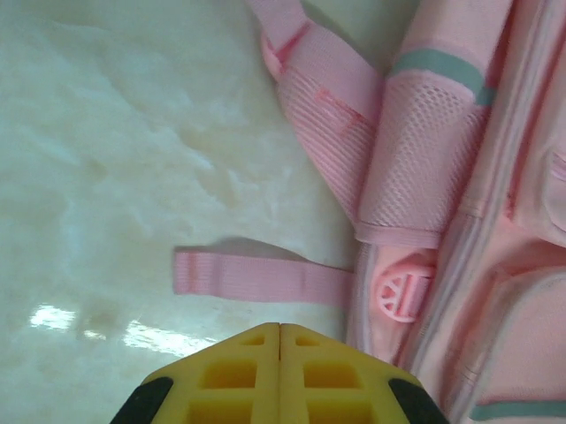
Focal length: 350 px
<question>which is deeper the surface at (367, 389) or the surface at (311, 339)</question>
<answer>The surface at (311, 339)</answer>
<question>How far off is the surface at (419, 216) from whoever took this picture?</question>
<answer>179mm</answer>
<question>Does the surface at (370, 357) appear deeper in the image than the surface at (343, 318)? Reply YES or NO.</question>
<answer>NO</answer>
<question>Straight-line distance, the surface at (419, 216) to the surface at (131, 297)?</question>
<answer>163mm</answer>
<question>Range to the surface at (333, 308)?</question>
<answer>233mm</answer>
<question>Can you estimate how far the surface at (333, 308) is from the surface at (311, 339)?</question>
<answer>158mm</answer>
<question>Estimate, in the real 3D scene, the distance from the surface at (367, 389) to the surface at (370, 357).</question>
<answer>12mm</answer>
